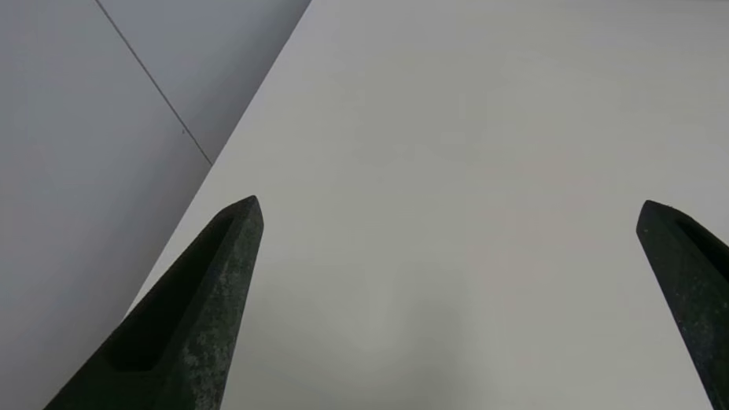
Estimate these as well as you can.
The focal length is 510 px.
Give the depth of the spot at 425,20 relative to the camera. I need it in cm. Reply in plain English.
=> Roughly 43.4 cm from the viewpoint.
Find the depth of the spot at 672,37. I need it in cm. Reply in plain English.
=> The depth is 36.0 cm.
Compare the depth of the spot at 200,220 and the spot at 458,40. Which is farther? Reply in plain English.
=> The spot at 458,40, by depth.
the depth at the spot at 120,277? I need it in cm. Reply in plain English.
=> I'd say 36.2 cm.
At what distance from the camera does the spot at 265,23 appear? I need it in cm. Reply in plain English.
=> The camera is 46.7 cm from the spot at 265,23.
What's the distance from my viewpoint to the spot at 91,286? I need it in cm. Reply in plain English.
=> It's roughly 34.3 cm from the lens.
What is the direct line distance between the spot at 458,40 and the spot at 200,220? I need it in cm. Reply in plain English.
=> Around 24.0 cm, point to point.
